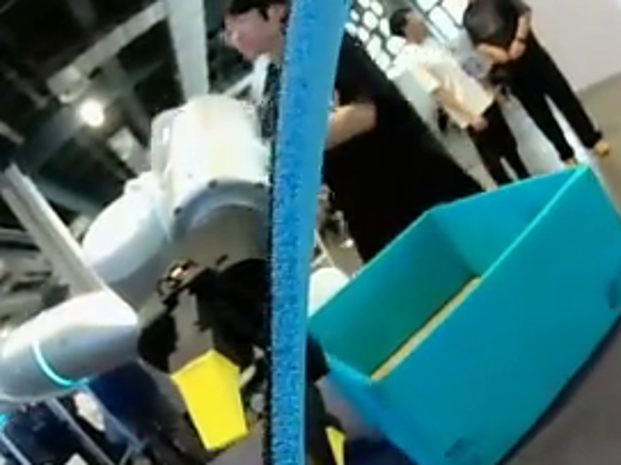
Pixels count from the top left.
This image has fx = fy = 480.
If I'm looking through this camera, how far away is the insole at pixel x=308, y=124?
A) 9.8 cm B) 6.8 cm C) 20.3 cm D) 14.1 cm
B

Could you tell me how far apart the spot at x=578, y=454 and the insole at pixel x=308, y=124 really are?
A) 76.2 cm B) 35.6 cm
B

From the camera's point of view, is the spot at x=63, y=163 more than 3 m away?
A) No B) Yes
B

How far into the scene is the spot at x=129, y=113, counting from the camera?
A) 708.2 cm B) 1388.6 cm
A

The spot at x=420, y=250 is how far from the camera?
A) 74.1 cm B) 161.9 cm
A

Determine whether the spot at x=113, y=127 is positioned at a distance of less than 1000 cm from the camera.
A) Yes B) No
A

